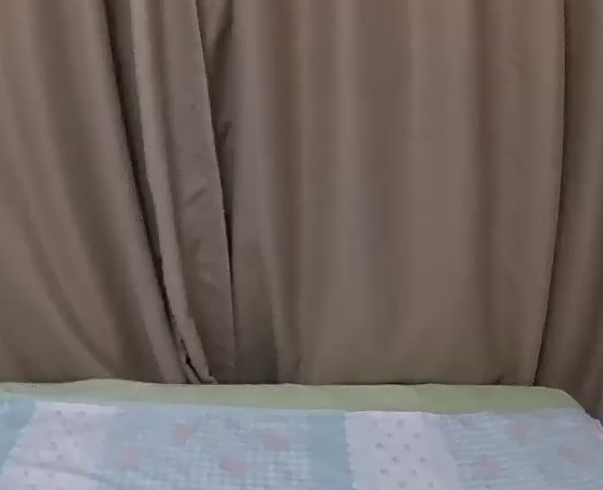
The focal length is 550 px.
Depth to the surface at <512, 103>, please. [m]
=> 0.951 meters
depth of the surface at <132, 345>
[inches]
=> 43.1 inches
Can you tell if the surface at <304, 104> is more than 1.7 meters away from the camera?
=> No
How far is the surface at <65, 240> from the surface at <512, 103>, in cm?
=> 88.3 centimeters
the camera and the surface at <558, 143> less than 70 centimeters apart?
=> No
